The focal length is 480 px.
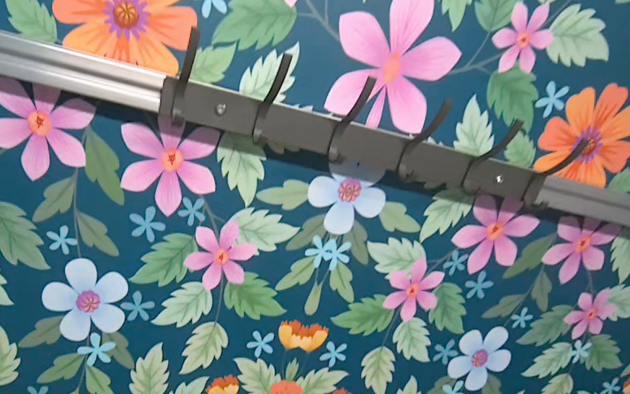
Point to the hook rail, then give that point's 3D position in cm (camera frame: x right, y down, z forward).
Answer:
(366, 140), at (4.2, -4.5, 47.9)

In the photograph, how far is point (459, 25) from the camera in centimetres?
52.2

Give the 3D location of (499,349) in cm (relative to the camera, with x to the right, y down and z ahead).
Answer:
(23.3, 19.1, 66.8)

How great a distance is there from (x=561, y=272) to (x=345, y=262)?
0.28m

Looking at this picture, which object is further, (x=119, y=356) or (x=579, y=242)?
(x=579, y=242)

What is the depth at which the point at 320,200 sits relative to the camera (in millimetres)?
529

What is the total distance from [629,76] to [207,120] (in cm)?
45.0

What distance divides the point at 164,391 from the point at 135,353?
0.06 meters

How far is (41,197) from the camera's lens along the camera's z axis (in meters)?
0.43

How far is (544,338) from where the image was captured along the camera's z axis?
0.69 m

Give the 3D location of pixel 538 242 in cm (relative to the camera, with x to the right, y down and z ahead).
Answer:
(25.7, 5.8, 63.8)

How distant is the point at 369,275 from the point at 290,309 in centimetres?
9.8

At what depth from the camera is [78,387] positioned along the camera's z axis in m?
0.48

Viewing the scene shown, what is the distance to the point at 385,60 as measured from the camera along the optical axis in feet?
1.66

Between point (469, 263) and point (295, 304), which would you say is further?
point (469, 263)

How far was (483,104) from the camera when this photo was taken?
1.821 feet

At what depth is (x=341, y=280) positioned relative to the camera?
56.4 centimetres

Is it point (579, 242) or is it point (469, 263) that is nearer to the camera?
point (469, 263)
